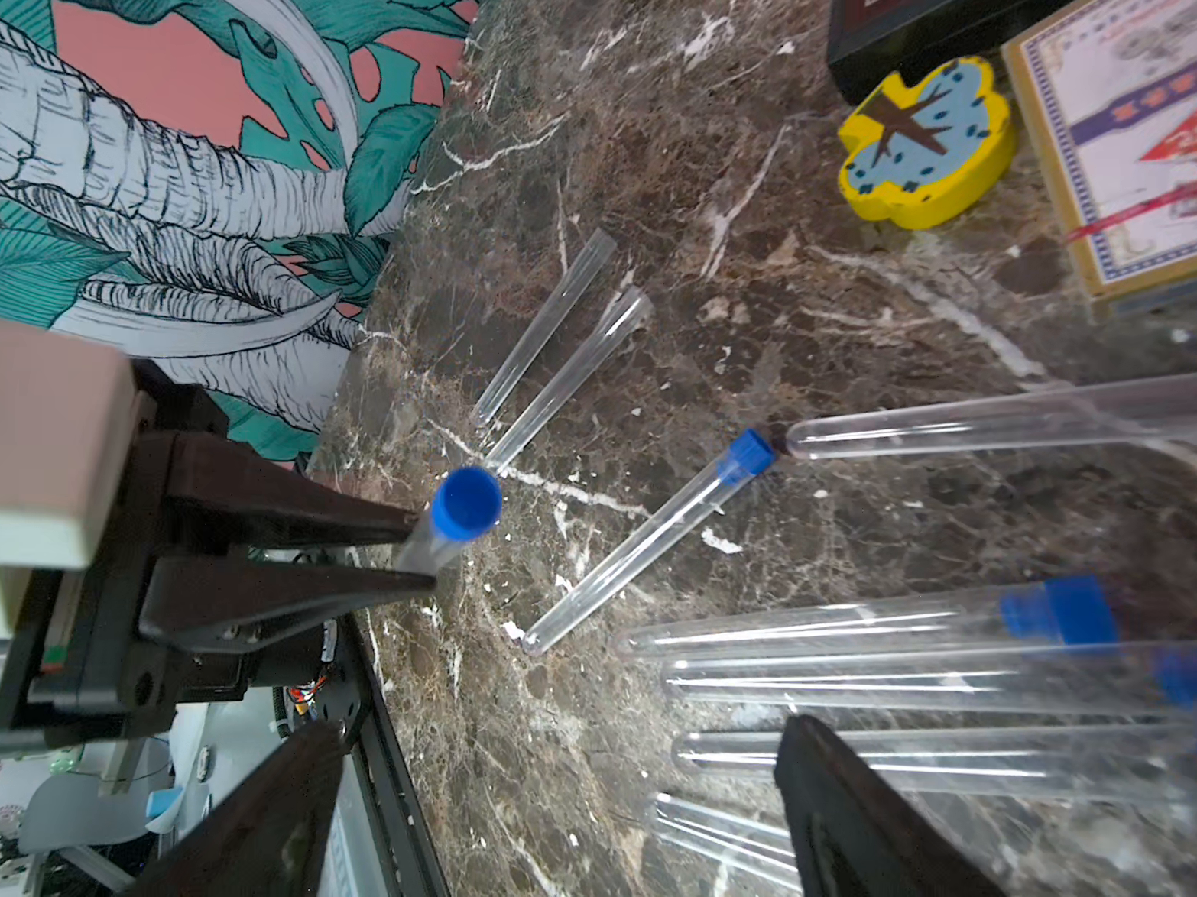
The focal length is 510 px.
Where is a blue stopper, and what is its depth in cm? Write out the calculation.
Location: (468, 497)
Opposite edges: (441, 484), (491, 526)
Apparent span = sqrt((491 - 441)**2 + (526 - 484)**2) = 65 px
True span ~ 1.5 cm
Depth = focal length * true span / apparent span = 510 * 1.5 / 65 = 11.8 cm
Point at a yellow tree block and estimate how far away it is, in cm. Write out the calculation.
Location: (926, 137)
Opposite edges: (911, 87), (941, 222)
Apparent span = sqrt((941 - 911)**2 + (222 - 87)**2) = 138 px
True span ~ 4.8 cm
Depth = focal length * true span / apparent span = 510 * 4.8 / 138 = 17.7 cm
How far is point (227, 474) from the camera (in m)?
0.152
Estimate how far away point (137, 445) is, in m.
0.148
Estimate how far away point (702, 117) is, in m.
0.279
